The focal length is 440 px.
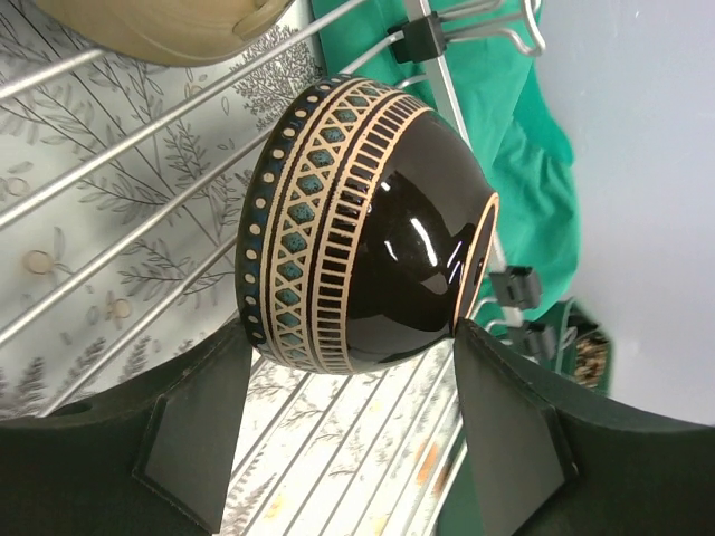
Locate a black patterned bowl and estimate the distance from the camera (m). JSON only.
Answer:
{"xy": [358, 222], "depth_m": 0.117}

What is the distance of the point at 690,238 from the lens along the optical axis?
410 millimetres

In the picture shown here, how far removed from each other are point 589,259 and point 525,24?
0.360 m

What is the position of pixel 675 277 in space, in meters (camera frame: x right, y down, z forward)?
(0.321, 0.005, 0.440)

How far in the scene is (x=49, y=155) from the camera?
15.4 cm

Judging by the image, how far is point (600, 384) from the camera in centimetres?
51.9

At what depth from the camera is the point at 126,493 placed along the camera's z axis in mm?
66

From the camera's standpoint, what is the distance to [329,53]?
9.23 inches

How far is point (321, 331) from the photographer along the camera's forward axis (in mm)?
128

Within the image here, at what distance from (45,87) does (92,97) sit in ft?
0.048

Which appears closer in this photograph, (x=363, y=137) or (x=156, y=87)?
(x=363, y=137)

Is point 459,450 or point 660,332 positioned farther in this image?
point 660,332

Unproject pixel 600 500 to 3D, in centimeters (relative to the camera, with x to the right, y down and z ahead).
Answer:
(3.3, 3.1, 5.9)

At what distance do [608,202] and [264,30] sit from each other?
404mm

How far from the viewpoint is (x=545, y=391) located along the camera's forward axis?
0.084 meters

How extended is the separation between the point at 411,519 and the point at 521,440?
31.5 centimetres

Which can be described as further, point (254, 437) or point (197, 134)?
point (254, 437)

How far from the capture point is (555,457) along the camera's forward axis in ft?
0.224
